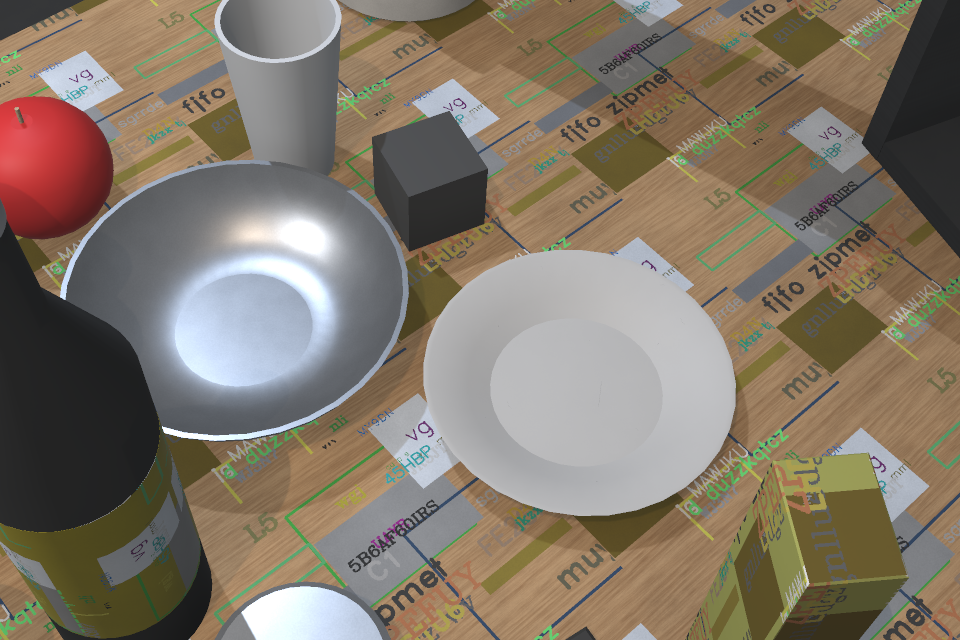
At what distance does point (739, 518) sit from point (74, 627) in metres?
0.328

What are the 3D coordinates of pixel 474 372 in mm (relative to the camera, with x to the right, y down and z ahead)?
(-3, 29, 679)

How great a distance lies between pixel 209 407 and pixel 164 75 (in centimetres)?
25.9

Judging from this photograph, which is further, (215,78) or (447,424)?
(215,78)

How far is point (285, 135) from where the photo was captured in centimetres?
71.2

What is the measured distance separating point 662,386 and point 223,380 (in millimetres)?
239

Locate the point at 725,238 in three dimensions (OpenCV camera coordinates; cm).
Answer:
(14.7, -4.9, 75.0)

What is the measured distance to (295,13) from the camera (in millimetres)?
712

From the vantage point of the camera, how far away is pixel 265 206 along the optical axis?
0.723 m

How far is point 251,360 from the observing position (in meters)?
0.683

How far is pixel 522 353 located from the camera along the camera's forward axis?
0.692 m

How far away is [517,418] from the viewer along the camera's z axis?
66.9cm

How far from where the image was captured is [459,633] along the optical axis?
604 millimetres

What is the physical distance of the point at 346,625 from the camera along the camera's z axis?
568 mm

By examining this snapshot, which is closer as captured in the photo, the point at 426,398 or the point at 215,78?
the point at 426,398

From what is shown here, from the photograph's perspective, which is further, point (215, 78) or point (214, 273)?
point (215, 78)

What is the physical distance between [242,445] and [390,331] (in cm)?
9.8
